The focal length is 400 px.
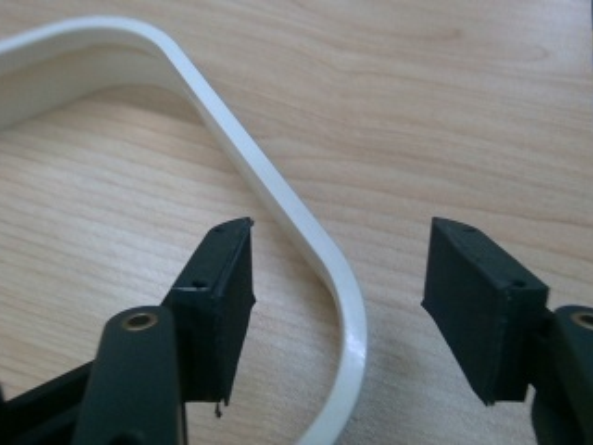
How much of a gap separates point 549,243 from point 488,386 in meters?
0.090

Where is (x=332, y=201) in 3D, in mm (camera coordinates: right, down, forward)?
(14, -8, 152)

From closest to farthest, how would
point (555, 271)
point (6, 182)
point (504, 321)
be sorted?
point (504, 321)
point (555, 271)
point (6, 182)

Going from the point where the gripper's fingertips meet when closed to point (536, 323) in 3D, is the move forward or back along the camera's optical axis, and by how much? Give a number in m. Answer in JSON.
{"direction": "back", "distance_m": 0.043}

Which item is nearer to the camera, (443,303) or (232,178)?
(443,303)

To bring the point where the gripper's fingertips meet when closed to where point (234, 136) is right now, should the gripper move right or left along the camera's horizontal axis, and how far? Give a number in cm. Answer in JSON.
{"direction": "left", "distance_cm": 3.1}

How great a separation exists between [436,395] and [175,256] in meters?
0.096

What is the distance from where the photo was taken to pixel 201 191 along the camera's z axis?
15.4 cm

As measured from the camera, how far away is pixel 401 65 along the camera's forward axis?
0.615ft

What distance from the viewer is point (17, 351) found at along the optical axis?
12.6cm

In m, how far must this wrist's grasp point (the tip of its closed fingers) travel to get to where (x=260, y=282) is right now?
0.037

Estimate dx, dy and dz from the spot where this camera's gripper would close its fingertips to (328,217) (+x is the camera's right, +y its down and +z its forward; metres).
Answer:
(0.000, -0.008, 0.036)

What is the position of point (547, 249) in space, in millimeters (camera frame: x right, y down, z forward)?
(89, 10, 140)

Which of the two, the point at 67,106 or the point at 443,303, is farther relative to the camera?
the point at 67,106

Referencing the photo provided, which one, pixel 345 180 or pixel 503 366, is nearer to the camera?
pixel 503 366

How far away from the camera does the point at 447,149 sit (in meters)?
0.163

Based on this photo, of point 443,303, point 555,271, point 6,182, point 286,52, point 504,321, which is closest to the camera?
point 504,321

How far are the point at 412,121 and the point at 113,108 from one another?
0.129m

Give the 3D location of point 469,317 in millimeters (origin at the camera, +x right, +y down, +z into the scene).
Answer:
(35, 19, 79)

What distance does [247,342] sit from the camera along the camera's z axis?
0.417 ft

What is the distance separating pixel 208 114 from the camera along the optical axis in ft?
0.450

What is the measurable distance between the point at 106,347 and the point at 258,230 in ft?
0.289

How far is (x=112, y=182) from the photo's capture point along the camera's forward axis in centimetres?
15.7

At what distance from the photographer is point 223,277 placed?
76 mm

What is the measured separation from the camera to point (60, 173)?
0.160 metres

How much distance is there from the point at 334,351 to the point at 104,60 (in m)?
0.146
